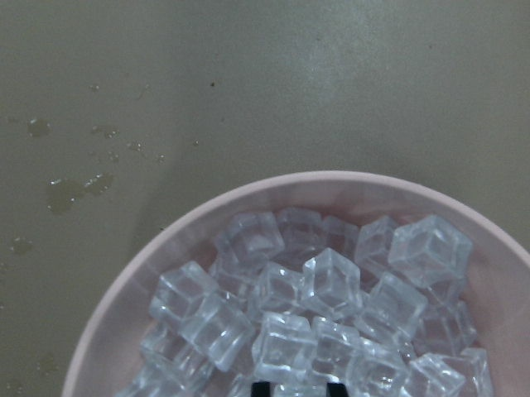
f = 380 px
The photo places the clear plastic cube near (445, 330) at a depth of 18.1 centimeters.
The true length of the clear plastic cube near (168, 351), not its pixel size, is 3.4 centimeters.
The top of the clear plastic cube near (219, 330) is 6.2 centimeters above the table.
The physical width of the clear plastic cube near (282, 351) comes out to 2.5 centimeters.
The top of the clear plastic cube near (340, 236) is 5.6 centimeters above the table.
